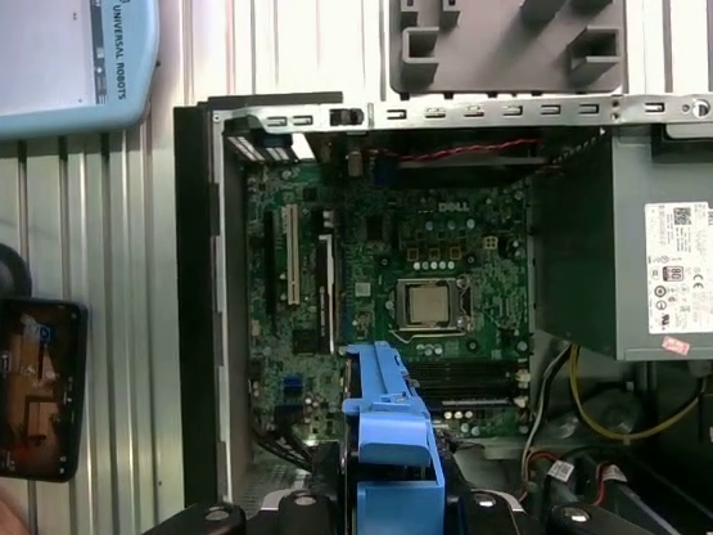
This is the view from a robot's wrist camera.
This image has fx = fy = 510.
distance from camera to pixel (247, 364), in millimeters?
About 435 millimeters from the camera.

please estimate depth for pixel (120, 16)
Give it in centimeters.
Roughly 42 centimeters.

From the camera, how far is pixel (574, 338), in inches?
It's about 14 inches away.

